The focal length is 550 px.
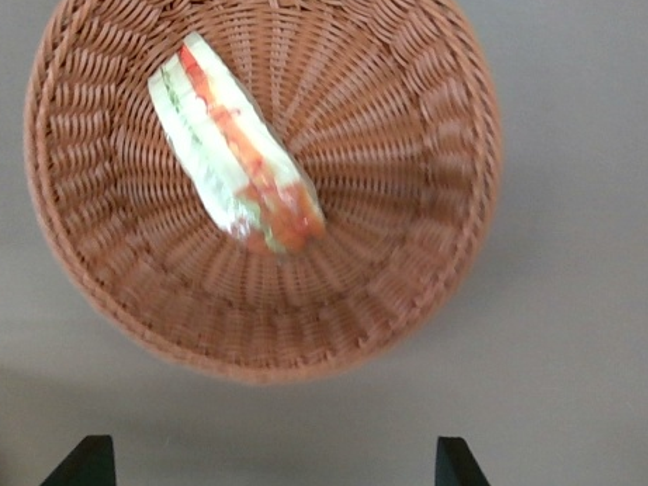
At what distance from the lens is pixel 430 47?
1.080 feet

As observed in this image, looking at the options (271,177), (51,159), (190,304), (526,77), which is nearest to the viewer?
(271,177)

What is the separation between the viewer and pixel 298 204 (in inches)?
11.06

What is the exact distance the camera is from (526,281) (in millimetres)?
409

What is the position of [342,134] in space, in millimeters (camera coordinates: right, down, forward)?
(12, -73, 370)

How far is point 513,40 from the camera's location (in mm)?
363

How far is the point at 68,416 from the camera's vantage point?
18.00 inches

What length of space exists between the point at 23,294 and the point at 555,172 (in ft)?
1.358

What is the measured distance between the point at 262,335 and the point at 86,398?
17.9cm

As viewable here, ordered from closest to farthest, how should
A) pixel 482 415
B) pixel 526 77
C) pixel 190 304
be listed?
pixel 526 77, pixel 190 304, pixel 482 415

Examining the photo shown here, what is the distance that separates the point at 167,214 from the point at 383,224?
15.3cm

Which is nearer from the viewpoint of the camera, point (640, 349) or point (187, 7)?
point (187, 7)

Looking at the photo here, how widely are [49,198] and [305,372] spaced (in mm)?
201

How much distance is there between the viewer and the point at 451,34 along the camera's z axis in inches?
12.25

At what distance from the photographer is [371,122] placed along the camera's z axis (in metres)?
0.369

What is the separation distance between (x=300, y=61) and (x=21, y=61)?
7.63 inches

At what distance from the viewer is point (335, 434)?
45.3 centimetres

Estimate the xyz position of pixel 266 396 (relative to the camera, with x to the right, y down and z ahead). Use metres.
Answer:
(-0.048, 0.128, 0.446)

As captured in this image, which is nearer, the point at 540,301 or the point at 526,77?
the point at 526,77

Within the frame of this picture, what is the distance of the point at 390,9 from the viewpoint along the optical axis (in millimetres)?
328

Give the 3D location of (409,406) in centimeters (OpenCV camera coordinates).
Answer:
(7.1, 13.5, 44.3)

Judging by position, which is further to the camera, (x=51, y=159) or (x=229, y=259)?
(x=229, y=259)

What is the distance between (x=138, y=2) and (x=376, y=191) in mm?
190
